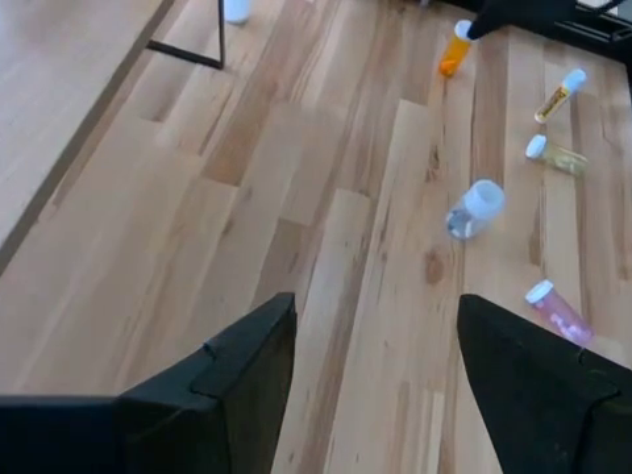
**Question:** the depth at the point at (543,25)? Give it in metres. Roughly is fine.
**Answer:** ~0.57 metres

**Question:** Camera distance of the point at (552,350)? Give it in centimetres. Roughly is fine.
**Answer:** ~7 centimetres

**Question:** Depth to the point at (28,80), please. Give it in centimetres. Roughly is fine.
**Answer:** ~25 centimetres

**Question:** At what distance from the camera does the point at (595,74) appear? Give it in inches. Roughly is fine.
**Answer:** ~22 inches

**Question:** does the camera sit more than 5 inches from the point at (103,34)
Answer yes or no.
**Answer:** yes

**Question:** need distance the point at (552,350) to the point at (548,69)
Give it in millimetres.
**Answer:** ~607 millimetres

